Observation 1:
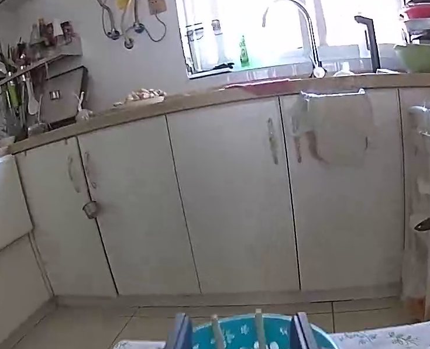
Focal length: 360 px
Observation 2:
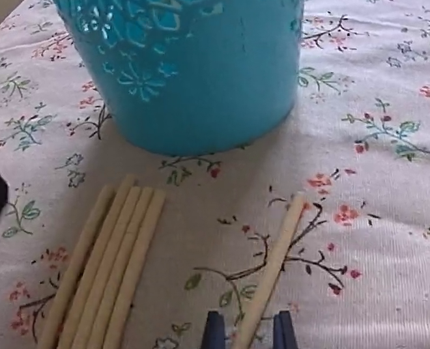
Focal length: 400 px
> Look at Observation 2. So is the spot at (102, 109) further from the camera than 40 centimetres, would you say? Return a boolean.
false
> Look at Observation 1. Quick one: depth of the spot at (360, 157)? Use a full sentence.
The estimated depth of the spot at (360, 157) from the camera is 94.4 centimetres.
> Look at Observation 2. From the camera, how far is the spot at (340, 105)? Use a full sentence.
The estimated depth of the spot at (340, 105) from the camera is 19.4 centimetres.
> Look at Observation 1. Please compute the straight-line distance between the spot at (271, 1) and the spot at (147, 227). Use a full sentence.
The distance from the spot at (271, 1) to the spot at (147, 227) is 117.2 centimetres.
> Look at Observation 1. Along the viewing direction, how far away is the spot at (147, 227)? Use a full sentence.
Along the camera's viewing axis, the spot at (147, 227) is 127.3 centimetres out.
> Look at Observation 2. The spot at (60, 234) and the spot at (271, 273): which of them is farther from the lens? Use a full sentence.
Of the spot at (60, 234) and the spot at (271, 273), the camera is farther from the spot at (60, 234).
